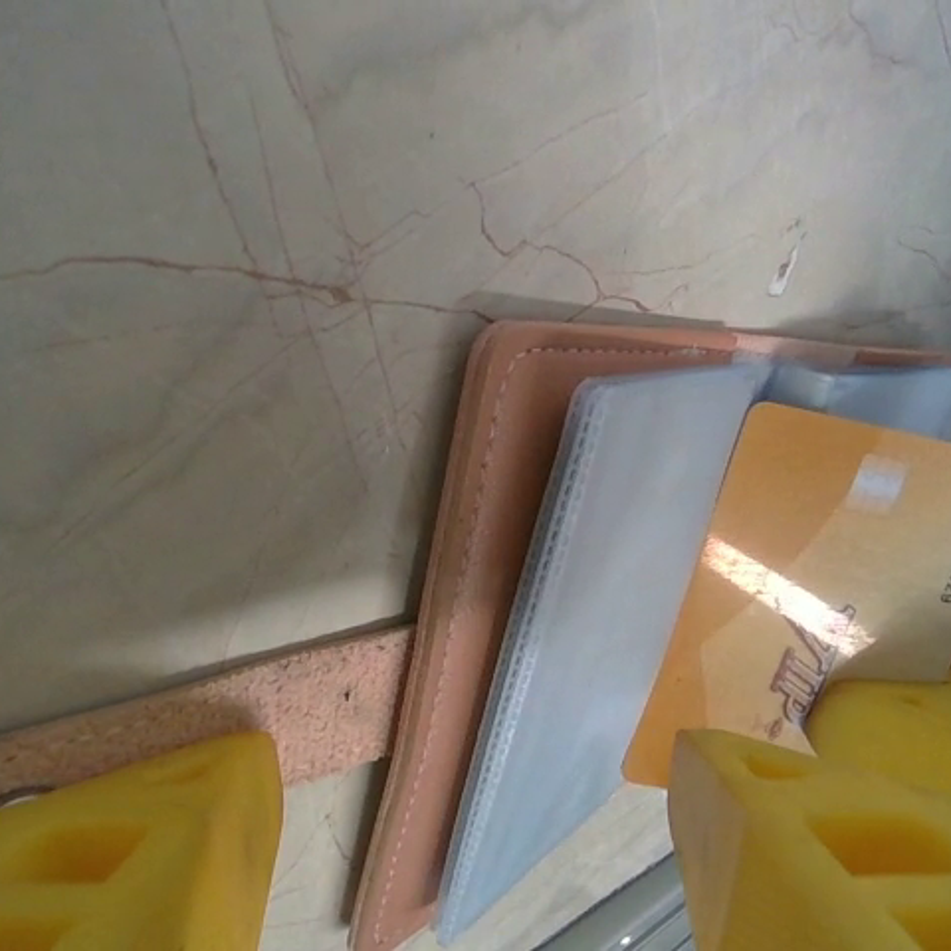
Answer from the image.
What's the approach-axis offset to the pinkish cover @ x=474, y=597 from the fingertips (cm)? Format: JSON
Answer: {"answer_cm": 1.8}
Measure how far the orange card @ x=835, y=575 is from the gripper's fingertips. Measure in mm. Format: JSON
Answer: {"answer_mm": 86}
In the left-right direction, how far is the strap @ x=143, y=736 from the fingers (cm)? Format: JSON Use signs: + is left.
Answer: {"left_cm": 3.6}
